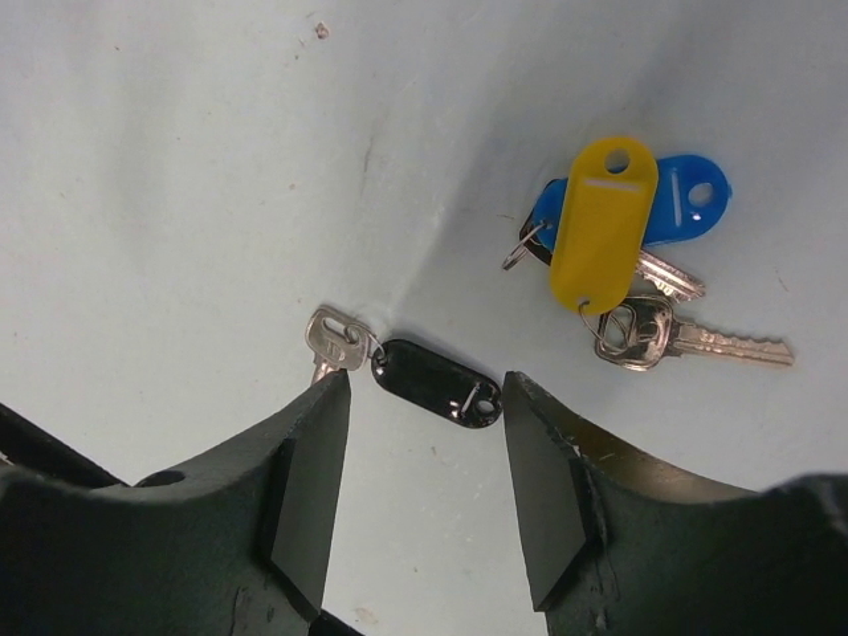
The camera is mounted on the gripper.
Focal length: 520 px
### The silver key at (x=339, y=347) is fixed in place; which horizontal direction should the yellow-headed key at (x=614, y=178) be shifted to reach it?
left

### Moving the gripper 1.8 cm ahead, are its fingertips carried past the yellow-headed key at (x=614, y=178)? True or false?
false

